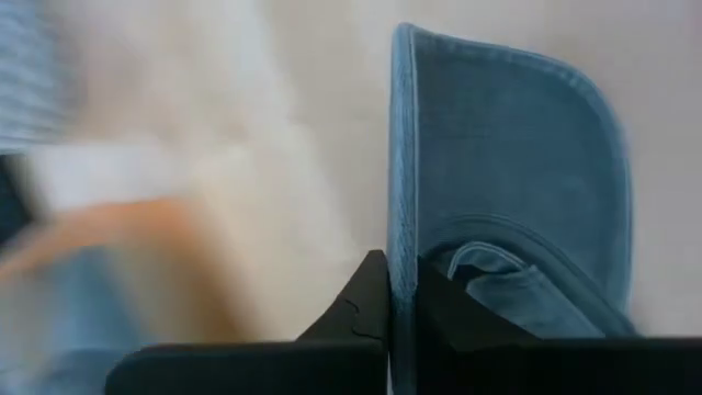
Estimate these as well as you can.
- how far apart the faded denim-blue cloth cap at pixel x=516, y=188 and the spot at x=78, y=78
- I get 31.3 centimeters.
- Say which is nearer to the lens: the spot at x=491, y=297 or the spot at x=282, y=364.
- The spot at x=282, y=364 is nearer the lens.
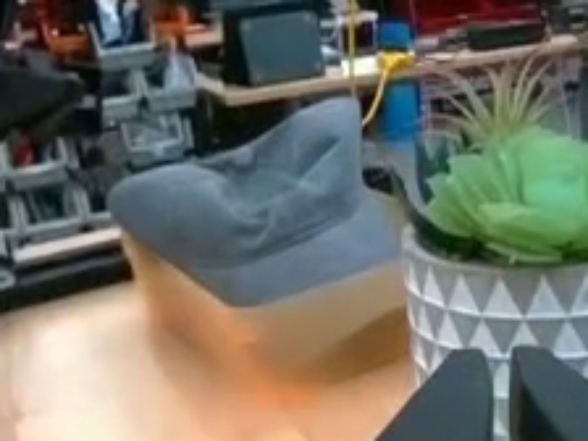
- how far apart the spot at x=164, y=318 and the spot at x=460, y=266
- I get 35.7 centimeters.
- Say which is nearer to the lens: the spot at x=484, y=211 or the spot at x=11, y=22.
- The spot at x=484, y=211 is nearer the lens.
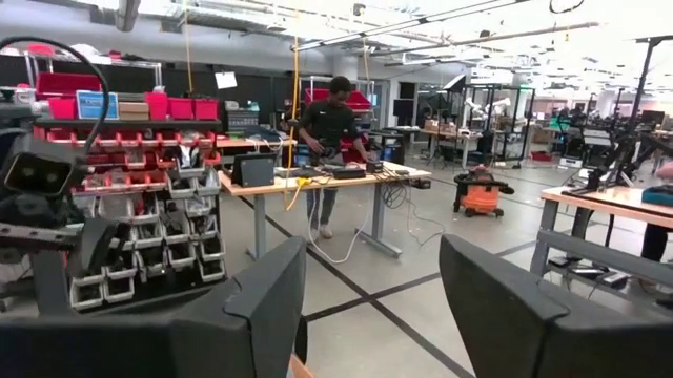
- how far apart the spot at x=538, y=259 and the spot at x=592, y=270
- I get 32.8 centimeters.
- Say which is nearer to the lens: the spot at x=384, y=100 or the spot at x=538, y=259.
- The spot at x=538, y=259 is nearer the lens.
